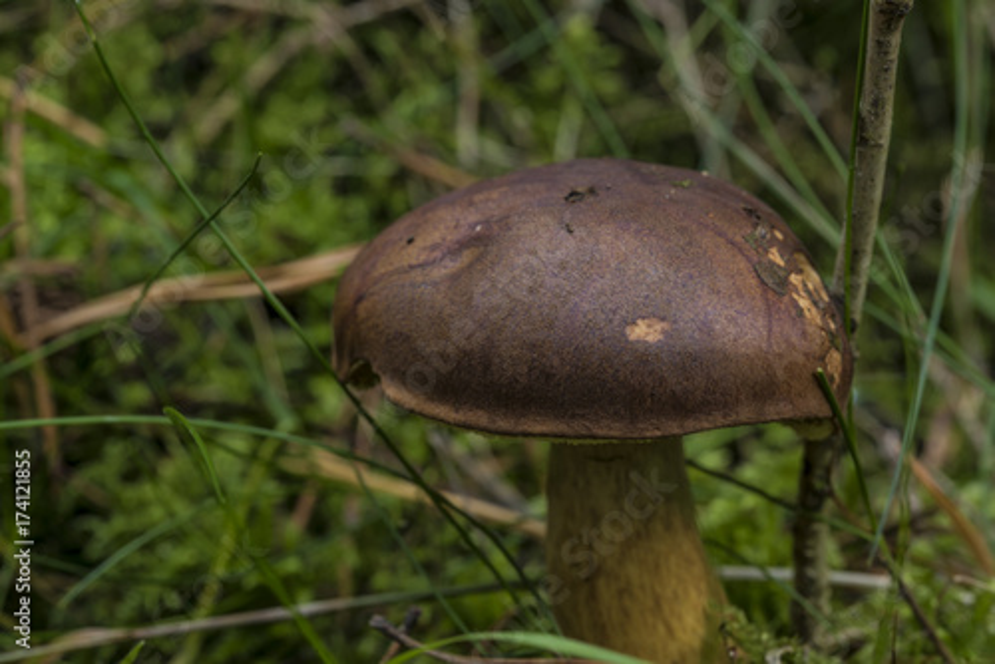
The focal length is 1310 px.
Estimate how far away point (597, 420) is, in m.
0.207
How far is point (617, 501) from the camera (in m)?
0.249
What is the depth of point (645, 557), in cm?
25.0
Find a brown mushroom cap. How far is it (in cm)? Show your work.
Location: (594, 307)
Edge pixels: (335, 303), (840, 319)
Size in pixels = sqrt((840 - 335)**2 + (319 - 303)**2) = 505 px
Real size ~ 8.3 cm
Depth = focal length * real size / size in pixels = 1310 * 8.3 / 505 = 21.5 cm
